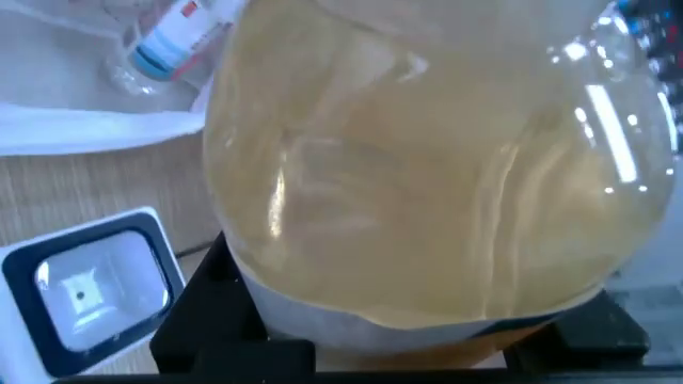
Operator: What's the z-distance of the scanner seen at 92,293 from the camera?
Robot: 250 mm
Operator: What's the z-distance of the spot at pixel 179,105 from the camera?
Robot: 419 mm
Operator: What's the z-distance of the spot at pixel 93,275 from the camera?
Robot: 254 mm
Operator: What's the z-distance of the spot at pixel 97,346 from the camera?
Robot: 242 mm
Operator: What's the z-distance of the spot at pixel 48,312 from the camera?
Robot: 229 mm
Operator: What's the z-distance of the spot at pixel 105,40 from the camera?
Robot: 375 mm
